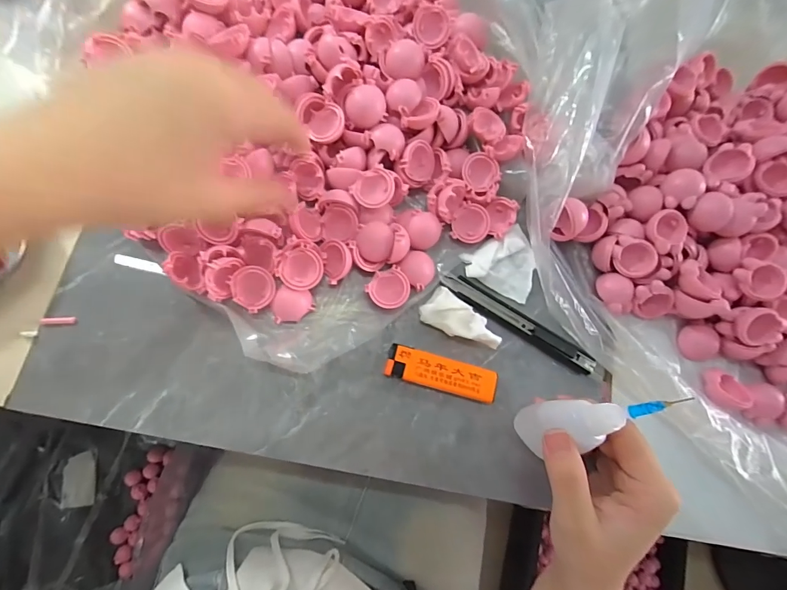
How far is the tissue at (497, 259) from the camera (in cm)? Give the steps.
Edge pixels: (489, 240), (524, 304)
Physical size ≈ 5.8 cm
Size in pixels = √((524 − 489)² + (304 − 240)²) = 73 px
Focal length ≈ 380 px
Distance = focal length × physical size ÷ size in pixels = 380 × 5.8 ÷ 73 = 30.2 cm
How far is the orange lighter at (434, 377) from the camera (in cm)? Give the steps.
Edge pixels: (386, 359), (496, 389)
Physical size ≈ 8.3 cm
Size in pixels = √((496 − 386)² + (389 − 359)²) = 114 px
Distance = focal length × physical size ÷ size in pixels = 380 × 8.3 ÷ 114 = 27.7 cm
